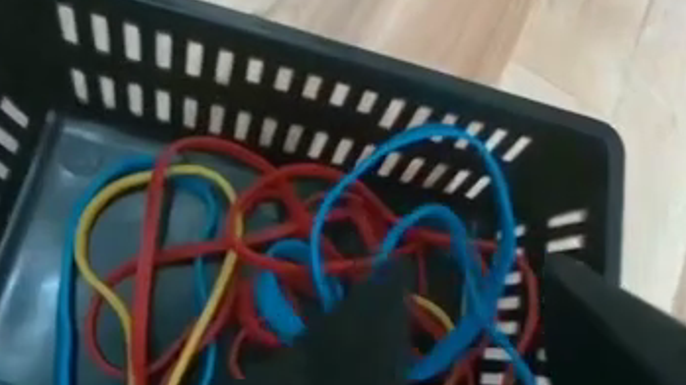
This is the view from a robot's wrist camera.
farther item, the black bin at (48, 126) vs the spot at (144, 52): black bin at (48, 126)
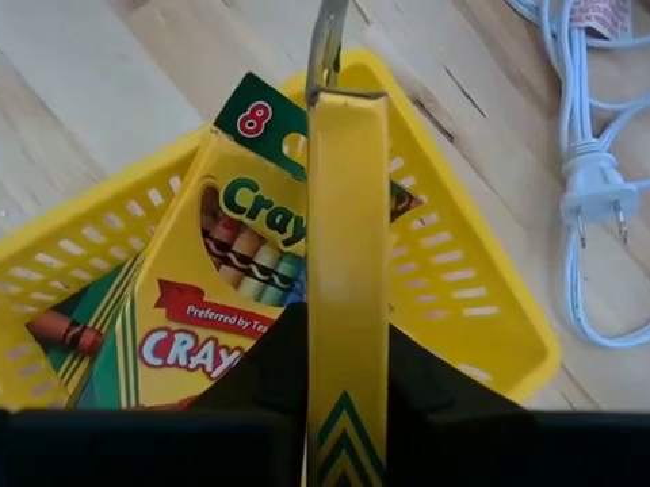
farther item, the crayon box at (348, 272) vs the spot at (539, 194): spot at (539, 194)
